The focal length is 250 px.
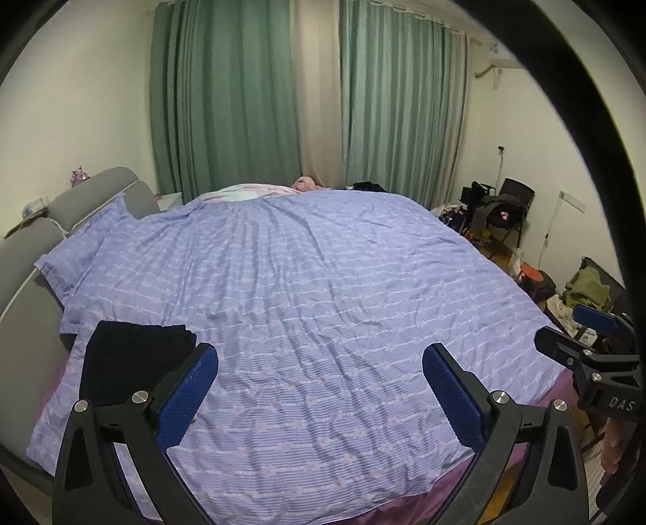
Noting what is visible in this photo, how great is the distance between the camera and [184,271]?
0.827m

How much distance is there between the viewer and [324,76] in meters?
1.724

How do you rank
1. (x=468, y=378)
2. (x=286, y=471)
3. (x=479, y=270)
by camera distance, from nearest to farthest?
(x=468, y=378) → (x=286, y=471) → (x=479, y=270)

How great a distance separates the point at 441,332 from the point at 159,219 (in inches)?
49.77

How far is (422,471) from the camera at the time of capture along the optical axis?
34.7 cm

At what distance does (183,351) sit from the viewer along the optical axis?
1.562ft

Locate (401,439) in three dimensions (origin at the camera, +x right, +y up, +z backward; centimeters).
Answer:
(16.9, -34.2, -41.3)

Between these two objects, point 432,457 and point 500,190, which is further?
point 500,190

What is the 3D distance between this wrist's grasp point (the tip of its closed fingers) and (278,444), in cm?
41.7

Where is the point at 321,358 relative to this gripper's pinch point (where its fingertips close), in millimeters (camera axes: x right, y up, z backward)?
(4, -171, -457)

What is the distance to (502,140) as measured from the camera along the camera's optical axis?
1.906 metres

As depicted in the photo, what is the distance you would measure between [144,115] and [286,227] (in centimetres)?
199.9

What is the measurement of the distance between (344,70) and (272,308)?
2220 mm

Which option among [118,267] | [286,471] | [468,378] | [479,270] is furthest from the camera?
[479,270]

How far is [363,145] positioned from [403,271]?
1822mm

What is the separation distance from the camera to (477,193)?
7.073ft

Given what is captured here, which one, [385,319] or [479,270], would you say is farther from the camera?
[479,270]

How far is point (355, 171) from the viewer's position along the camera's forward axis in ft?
7.751

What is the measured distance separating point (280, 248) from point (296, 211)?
1.363 ft

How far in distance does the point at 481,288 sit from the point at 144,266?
49.86 inches

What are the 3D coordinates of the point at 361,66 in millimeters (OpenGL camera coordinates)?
(386, 1920, -1705)

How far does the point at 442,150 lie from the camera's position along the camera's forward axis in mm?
2385

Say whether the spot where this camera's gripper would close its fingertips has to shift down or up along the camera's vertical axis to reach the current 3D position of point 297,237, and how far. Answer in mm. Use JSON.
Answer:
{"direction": "up", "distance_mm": 191}

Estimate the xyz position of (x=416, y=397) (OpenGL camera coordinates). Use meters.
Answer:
(0.222, -0.283, -0.494)

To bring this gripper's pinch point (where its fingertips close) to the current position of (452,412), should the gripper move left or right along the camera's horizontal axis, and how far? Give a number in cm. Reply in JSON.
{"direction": "right", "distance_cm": 5.3}

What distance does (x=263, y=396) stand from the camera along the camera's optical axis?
0.495 meters

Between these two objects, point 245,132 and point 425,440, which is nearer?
point 425,440
